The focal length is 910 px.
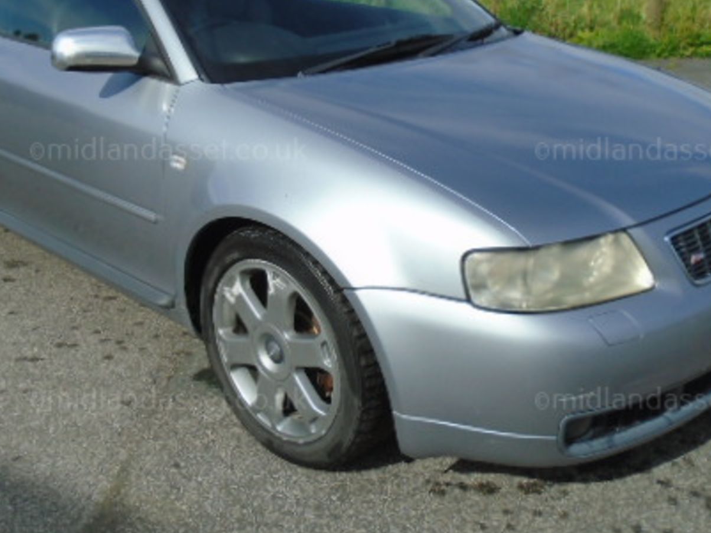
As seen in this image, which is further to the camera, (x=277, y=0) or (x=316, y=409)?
(x=277, y=0)

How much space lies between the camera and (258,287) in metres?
2.75

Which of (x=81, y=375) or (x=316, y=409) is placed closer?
(x=316, y=409)

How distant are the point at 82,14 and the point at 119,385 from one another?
134 centimetres

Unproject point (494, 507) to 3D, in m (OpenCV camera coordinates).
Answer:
(0.38, 0.65, 2.53)

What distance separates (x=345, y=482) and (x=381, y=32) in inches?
63.2

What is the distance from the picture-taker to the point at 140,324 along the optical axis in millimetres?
3630

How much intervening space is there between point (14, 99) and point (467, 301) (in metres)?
2.11

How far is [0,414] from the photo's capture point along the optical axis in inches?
118

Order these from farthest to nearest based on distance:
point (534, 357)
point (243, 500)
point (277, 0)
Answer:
point (277, 0) > point (243, 500) > point (534, 357)

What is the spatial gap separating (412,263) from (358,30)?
133 centimetres

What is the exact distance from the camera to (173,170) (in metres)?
2.81

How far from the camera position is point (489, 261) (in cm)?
219

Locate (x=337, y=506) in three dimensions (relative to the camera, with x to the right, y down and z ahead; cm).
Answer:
(-5, 66, 254)

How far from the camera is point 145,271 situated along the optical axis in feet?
10.1

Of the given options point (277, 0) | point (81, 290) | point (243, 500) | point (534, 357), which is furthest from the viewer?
point (81, 290)

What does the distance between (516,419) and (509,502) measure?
1.32 feet

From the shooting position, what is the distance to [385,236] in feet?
7.47

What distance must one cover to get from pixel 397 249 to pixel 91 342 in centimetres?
169

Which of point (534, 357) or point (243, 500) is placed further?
point (243, 500)

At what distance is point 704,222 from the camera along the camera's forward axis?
2435 mm

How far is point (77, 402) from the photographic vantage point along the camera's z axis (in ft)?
10.1

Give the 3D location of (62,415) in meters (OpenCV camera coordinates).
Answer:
(-0.96, 0.49, 3.00)
